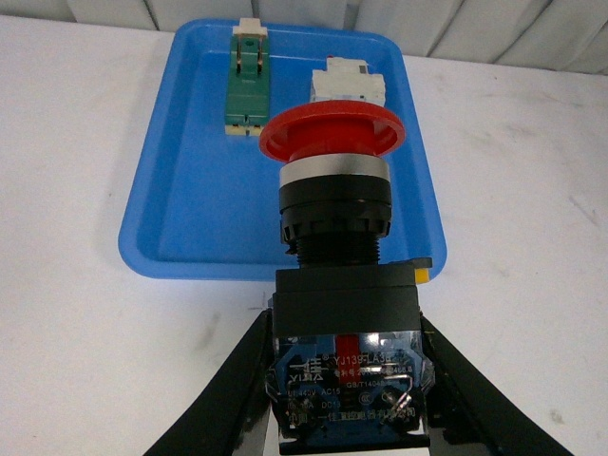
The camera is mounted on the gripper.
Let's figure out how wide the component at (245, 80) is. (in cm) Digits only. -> 4.2
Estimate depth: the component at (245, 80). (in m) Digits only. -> 0.387
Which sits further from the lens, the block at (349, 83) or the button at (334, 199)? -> block
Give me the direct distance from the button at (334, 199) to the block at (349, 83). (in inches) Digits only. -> 13.6
